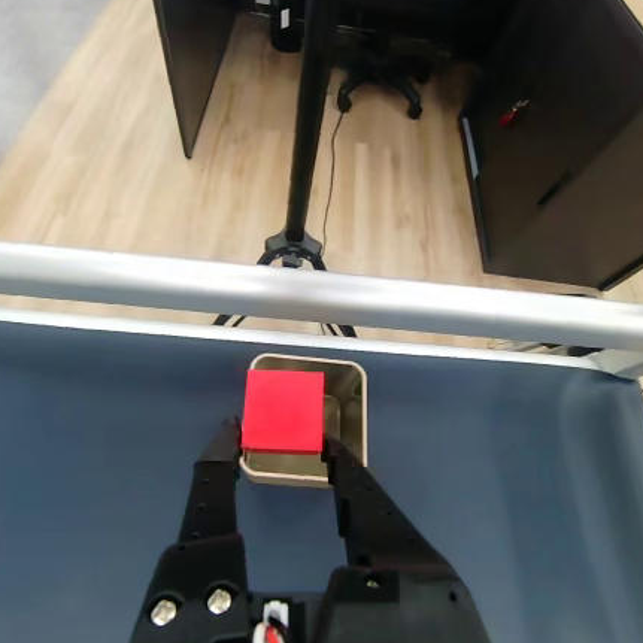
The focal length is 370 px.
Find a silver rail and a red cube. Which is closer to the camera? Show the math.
Silver rail: at (276, 285), depth ≈ 24.3 cm
Red cube: at (282, 411), depth ≈ 15.0 cm
Depths: 15.0 < 24.3
Closer: red cube
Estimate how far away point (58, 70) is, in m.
1.502
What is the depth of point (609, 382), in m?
0.333
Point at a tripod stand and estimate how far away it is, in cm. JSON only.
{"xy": [303, 170], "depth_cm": 43.7}
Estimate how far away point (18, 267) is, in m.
0.234
